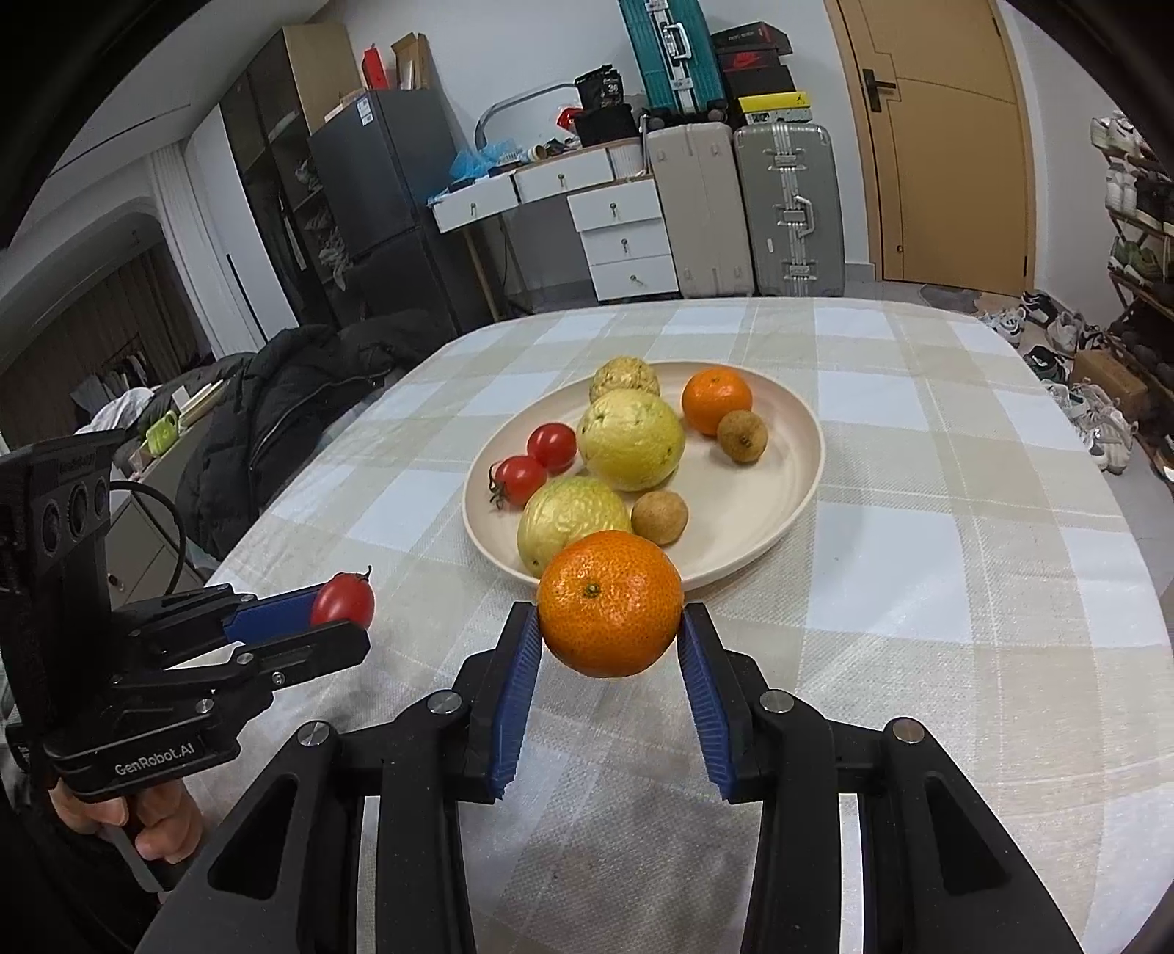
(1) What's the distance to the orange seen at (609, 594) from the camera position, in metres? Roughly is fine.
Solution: 0.12
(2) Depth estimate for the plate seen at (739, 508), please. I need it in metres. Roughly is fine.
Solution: 0.23
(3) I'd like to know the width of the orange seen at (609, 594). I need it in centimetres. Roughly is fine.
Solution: 4
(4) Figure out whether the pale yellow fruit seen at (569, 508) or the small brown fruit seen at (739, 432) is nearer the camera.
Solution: pale yellow fruit
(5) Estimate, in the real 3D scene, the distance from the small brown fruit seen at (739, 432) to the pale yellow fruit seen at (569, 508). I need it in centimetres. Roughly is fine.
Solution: 11
